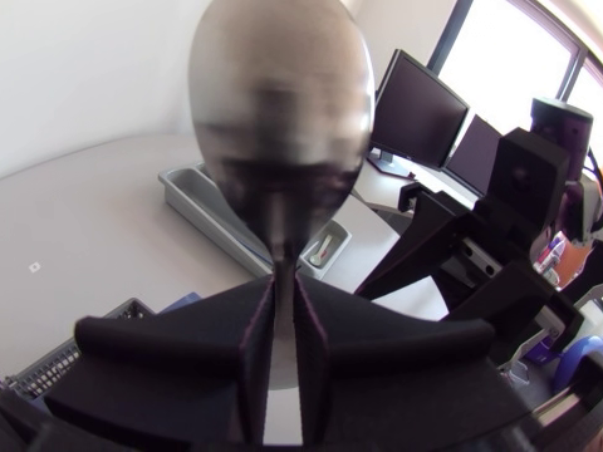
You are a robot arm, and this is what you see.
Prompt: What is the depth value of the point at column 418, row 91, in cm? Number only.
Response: 111.3

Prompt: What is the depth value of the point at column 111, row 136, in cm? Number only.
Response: 60.6

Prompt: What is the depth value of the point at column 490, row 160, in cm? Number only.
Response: 137.9

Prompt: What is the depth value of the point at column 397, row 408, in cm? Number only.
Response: 3.7

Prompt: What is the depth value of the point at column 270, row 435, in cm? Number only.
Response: 28.2

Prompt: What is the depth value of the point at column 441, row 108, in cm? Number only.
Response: 124.0

